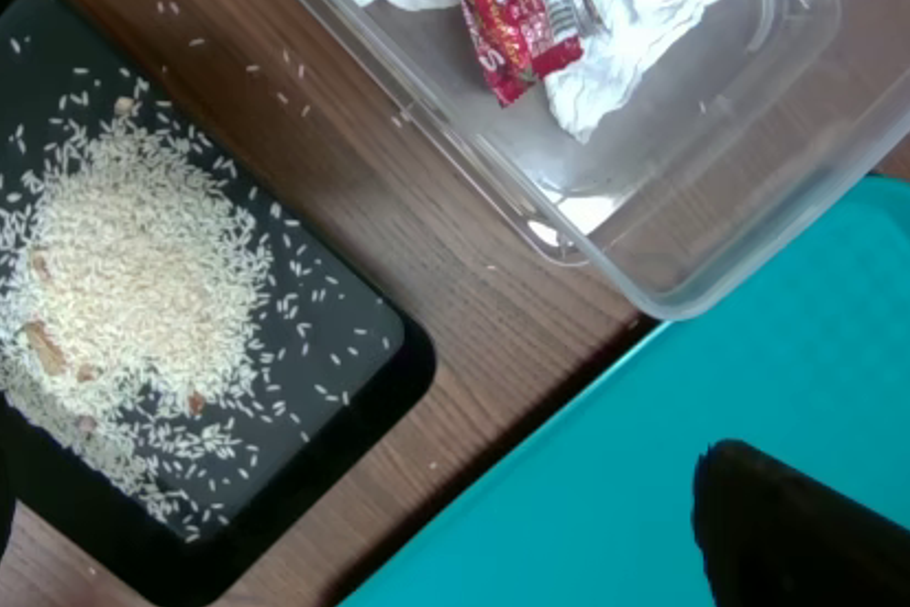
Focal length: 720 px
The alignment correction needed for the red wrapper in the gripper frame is 7.4cm right and 1.5cm up.
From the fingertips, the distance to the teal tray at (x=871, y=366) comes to 40.4cm.
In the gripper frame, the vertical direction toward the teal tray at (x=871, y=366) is down.
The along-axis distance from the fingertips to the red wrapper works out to 25.6cm.
